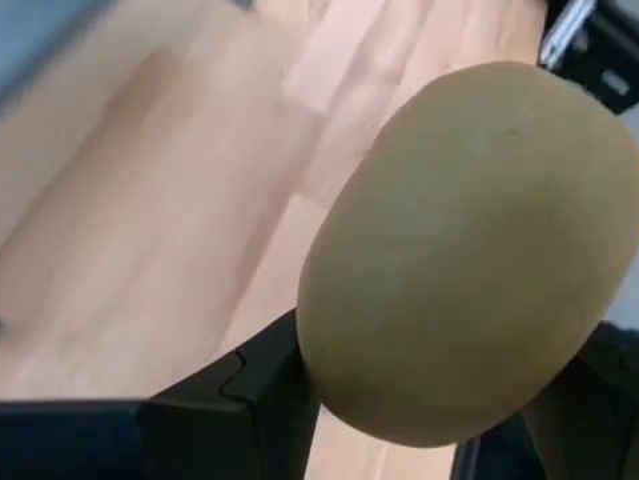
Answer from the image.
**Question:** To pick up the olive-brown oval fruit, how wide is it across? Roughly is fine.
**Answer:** around 5 centimeters

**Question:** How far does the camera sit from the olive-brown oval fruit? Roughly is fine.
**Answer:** around 6 centimeters

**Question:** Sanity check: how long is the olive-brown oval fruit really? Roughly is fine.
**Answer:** around 7 centimeters

